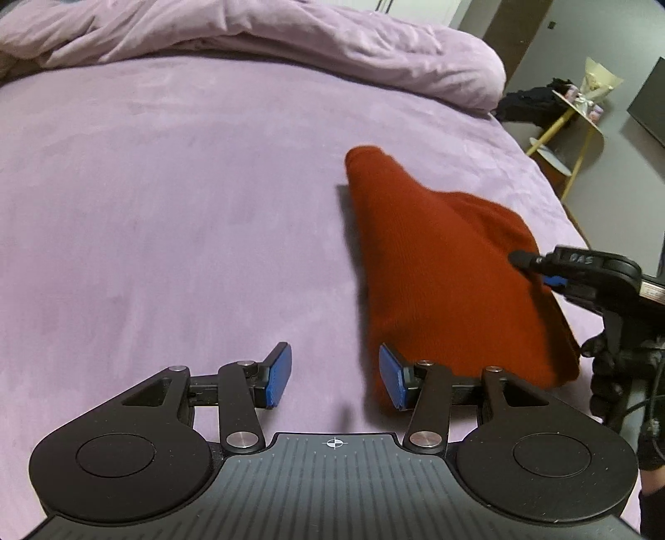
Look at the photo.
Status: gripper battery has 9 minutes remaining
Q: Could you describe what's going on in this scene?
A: A rust-red piece of clothing lies on a bed covered in lavender fabric, and a black gripper at the right is holding its edge. Another gripper with blue-tipped fingers is in the foreground. A small table with yellow legs stands against a grey wall in the background.
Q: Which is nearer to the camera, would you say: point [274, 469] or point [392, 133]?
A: point [274, 469]
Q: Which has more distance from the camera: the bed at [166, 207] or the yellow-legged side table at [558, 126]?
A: the yellow-legged side table
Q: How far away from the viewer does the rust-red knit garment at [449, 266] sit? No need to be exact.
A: 21 cm
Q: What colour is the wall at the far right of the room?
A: The wall is grey.
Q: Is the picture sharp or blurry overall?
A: Mostly sharp and clear
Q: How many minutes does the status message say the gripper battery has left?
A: 9 minutes
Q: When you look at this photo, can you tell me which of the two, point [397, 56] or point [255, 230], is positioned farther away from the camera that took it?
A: point [397, 56]
